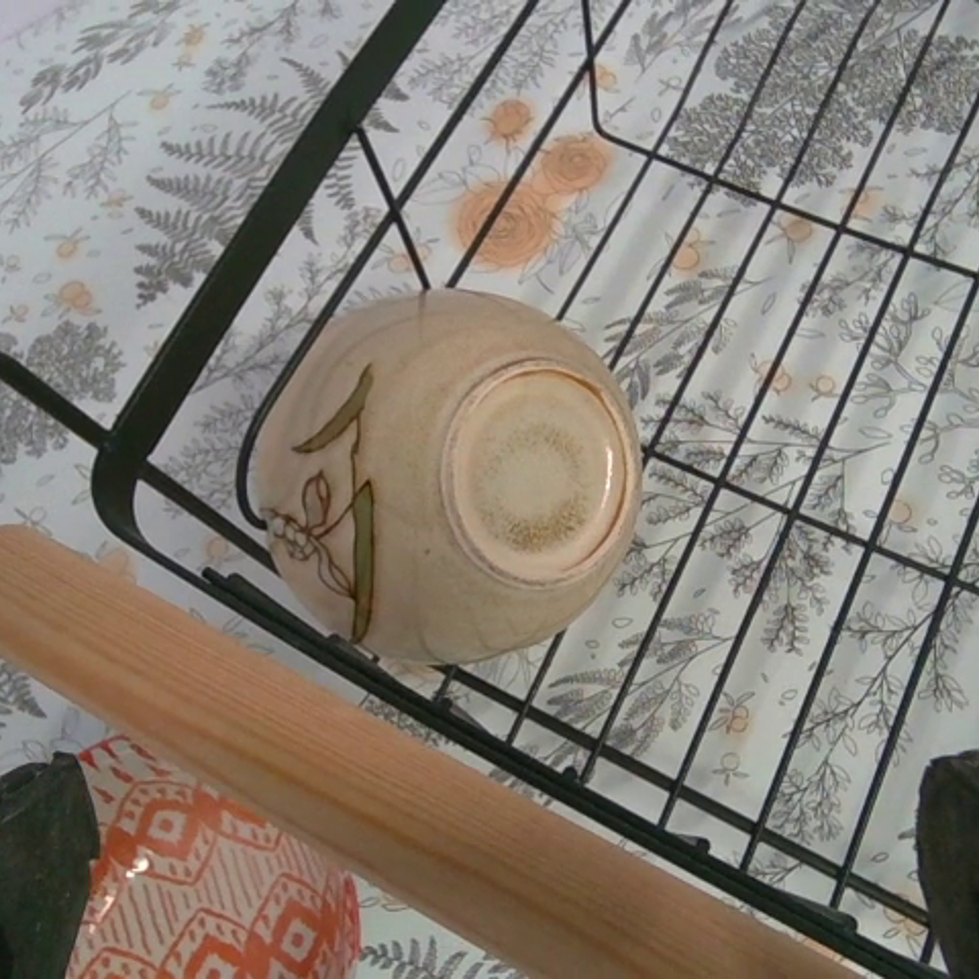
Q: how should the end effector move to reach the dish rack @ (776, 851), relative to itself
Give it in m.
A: right by 0.090, down by 0.153, forward by 0.135
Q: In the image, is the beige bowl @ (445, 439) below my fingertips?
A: no
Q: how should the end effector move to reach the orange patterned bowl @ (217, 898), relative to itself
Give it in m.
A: left by 0.091, down by 0.172, forward by 0.131
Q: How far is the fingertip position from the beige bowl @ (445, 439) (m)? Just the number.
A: 0.133
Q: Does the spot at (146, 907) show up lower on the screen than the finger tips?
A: yes
